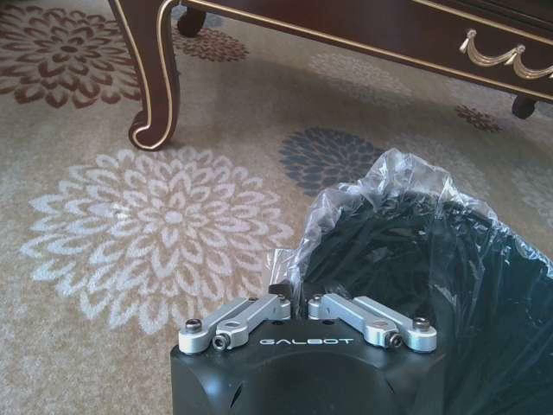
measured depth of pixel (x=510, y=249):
24.8 cm
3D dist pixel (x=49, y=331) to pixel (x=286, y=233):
40.7 cm
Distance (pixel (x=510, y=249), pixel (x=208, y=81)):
94.9 cm
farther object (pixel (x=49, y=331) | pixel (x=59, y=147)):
pixel (x=59, y=147)
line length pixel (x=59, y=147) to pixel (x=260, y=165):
41.4 cm
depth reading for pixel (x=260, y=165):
80.0 cm
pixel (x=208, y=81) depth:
101.2 cm
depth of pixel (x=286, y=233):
67.2 cm
